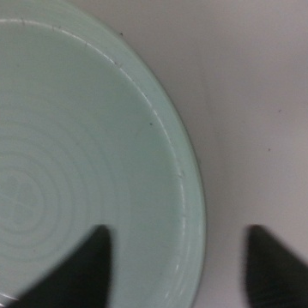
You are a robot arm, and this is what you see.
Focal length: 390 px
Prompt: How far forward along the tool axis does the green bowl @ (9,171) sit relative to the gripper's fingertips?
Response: 7.1 cm

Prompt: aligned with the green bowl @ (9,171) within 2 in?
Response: no

